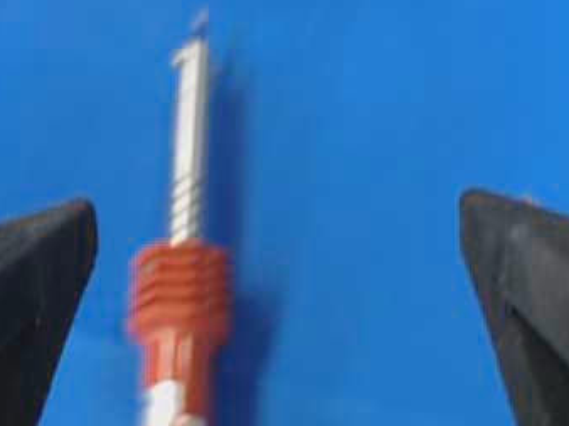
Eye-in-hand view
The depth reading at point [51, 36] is 35.1 cm.
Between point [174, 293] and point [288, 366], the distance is 3.5 cm.
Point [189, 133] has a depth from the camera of 30.3 cm.
